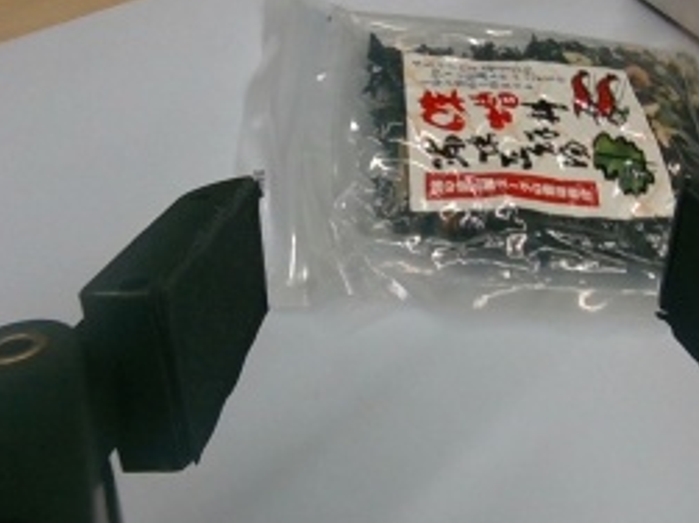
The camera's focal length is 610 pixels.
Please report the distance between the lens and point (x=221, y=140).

roughly 29.0 centimetres

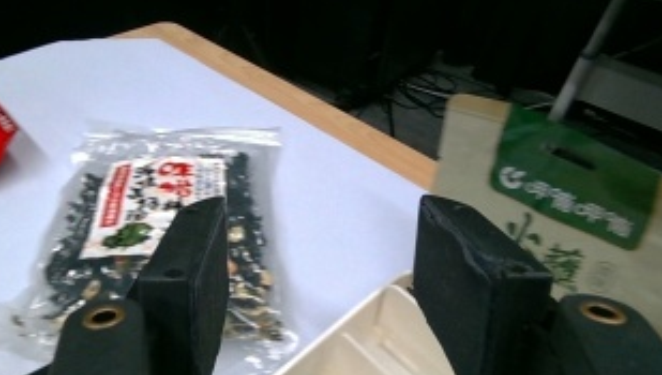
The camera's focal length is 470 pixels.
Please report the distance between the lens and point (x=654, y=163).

roughly 175.7 centimetres

